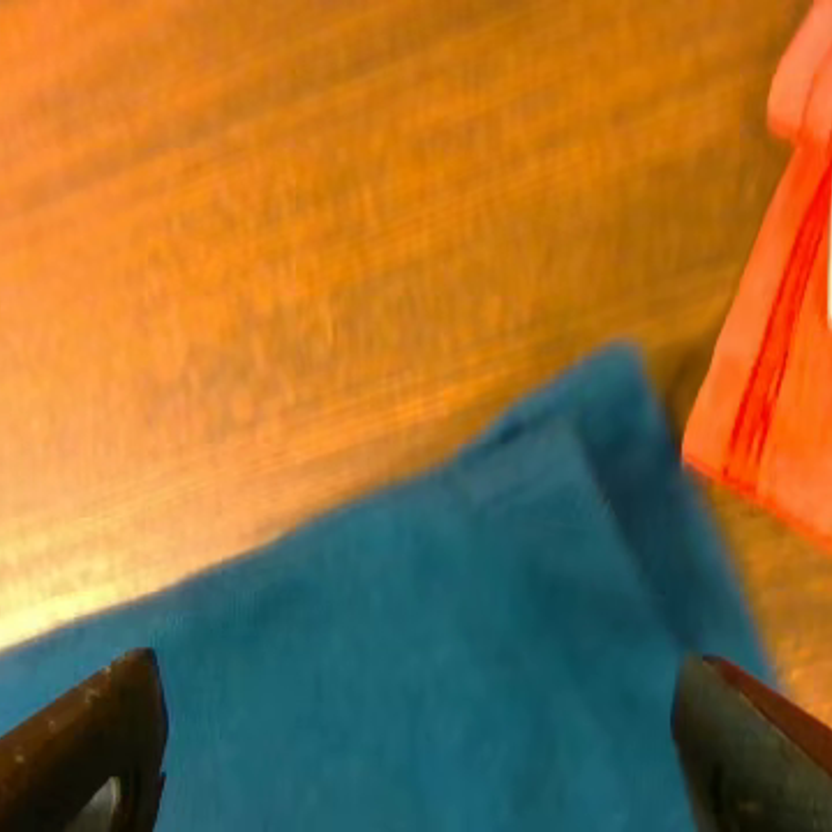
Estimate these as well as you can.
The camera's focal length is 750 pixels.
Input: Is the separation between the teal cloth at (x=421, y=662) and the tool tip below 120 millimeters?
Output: yes
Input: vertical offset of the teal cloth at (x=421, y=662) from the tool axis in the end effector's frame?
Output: down: 41 millimeters
